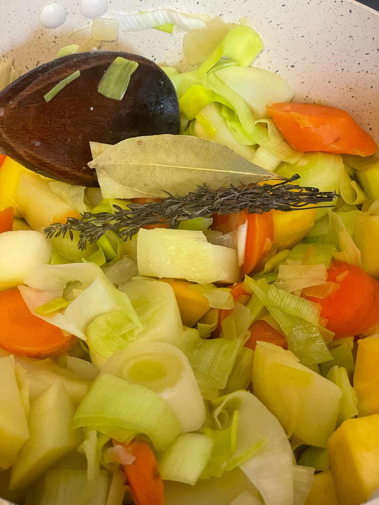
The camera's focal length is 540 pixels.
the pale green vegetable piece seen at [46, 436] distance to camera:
17.8 centimeters.
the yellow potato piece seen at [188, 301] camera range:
22.2 centimeters.
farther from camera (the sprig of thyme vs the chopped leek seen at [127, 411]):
The sprig of thyme.
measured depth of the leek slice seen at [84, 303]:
20.3 centimeters.
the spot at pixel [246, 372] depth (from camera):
20.8 centimeters.
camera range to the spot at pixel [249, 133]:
25.8 centimeters.
